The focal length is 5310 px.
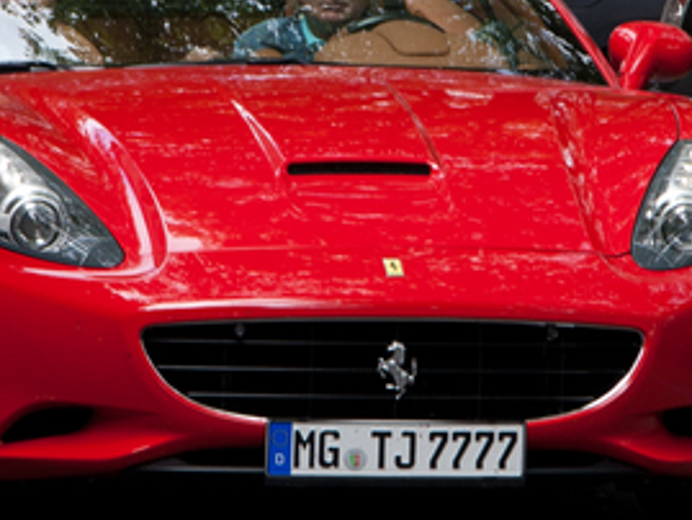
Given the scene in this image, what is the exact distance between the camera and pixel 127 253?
427 inches

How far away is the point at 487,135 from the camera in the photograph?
11659mm

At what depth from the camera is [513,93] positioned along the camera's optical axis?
12302 millimetres

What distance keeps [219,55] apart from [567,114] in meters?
1.06

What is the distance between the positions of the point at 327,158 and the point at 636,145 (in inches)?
28.9

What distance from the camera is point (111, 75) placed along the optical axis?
12.3m

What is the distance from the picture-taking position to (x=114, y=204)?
11.0 metres

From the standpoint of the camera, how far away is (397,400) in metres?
10.9

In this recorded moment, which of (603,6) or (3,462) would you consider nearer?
(3,462)

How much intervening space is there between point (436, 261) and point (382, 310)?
21cm

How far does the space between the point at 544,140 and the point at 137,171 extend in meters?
1.00

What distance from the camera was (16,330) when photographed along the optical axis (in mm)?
10774

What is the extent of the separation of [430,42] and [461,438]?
2266 millimetres

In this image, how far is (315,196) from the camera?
1114 cm

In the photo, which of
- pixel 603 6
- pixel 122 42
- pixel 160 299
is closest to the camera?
pixel 160 299

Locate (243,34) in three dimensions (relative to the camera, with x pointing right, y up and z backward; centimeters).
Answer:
(-25, 54, -1279)

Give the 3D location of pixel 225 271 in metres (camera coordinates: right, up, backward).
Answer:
(-0.25, -0.02, -10.78)

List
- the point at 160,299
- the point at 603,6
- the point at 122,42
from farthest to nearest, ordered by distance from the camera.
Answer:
the point at 603,6, the point at 122,42, the point at 160,299

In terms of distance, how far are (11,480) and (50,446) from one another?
15 cm

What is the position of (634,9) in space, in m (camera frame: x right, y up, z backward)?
(1.05, 0.92, -19.39)

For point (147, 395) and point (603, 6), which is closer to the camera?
point (147, 395)

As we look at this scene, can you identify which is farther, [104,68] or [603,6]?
[603,6]

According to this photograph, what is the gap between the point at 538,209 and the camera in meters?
11.2
